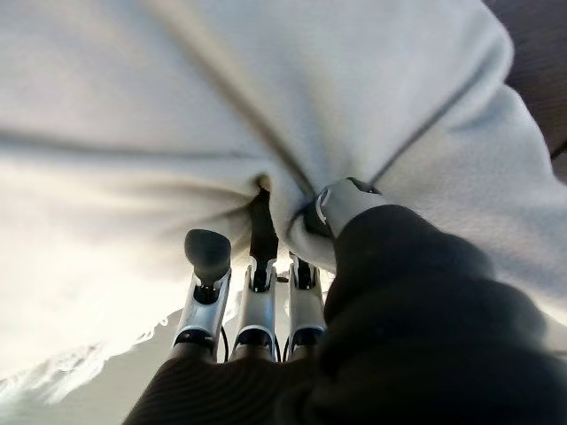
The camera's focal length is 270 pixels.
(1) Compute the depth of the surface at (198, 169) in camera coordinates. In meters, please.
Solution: 0.115 meters
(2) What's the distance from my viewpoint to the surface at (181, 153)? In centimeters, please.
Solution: 11.3 centimeters
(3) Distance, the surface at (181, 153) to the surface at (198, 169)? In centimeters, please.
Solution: 0.9 centimeters
